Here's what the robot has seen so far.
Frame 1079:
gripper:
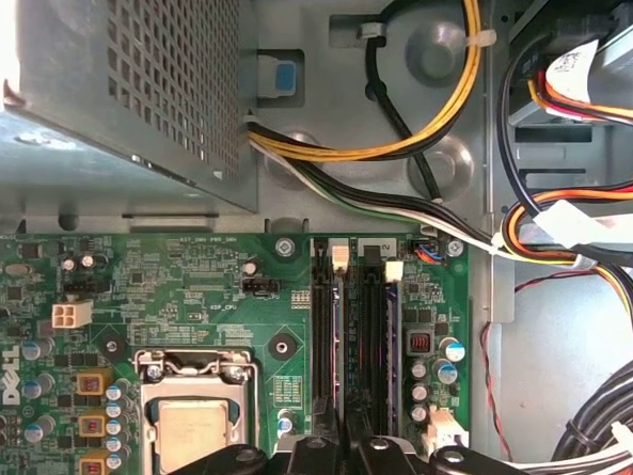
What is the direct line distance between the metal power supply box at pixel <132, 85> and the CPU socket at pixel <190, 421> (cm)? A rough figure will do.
15 centimetres

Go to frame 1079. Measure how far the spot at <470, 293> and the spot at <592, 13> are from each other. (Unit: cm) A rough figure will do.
11 centimetres

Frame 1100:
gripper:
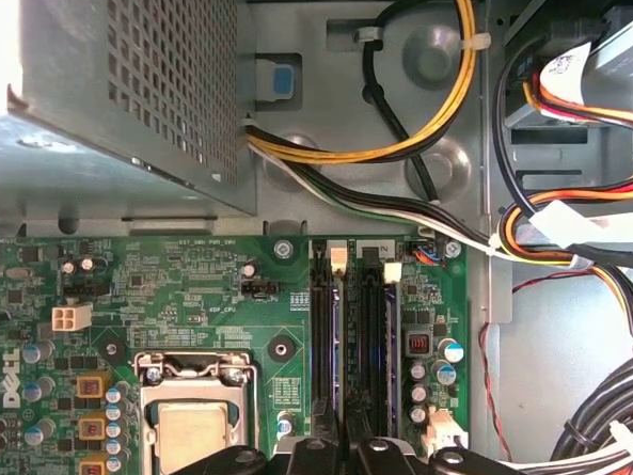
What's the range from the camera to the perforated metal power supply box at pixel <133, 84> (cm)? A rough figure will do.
7 centimetres

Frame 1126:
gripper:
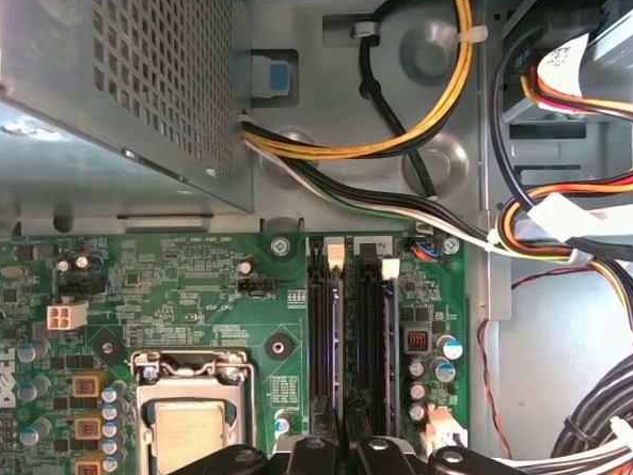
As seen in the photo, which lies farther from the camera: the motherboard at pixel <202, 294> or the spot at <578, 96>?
the motherboard at pixel <202, 294>

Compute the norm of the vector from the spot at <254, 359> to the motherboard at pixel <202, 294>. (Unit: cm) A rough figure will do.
4 centimetres

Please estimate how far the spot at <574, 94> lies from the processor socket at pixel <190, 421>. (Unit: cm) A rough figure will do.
18 centimetres

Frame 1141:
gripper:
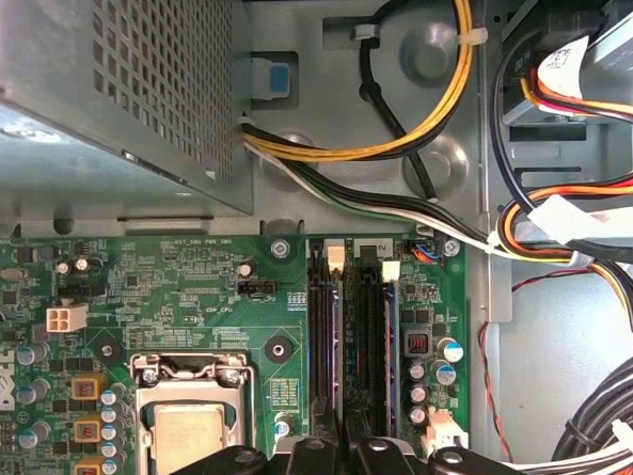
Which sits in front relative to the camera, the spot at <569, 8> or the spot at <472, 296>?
the spot at <569, 8>

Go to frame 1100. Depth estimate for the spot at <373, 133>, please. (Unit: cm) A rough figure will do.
19 centimetres

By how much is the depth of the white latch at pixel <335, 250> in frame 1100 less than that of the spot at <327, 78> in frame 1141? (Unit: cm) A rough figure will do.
3 centimetres

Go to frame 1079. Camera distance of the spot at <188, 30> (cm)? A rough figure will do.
10 centimetres

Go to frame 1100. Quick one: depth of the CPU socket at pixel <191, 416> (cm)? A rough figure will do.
18 centimetres

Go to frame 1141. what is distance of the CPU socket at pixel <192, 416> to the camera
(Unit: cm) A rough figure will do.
17 centimetres

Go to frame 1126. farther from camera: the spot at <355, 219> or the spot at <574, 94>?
the spot at <355, 219>

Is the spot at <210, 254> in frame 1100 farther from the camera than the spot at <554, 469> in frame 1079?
yep

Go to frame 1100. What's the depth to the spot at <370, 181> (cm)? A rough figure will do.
19 centimetres

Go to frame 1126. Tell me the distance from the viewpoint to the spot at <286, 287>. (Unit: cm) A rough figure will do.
18 centimetres

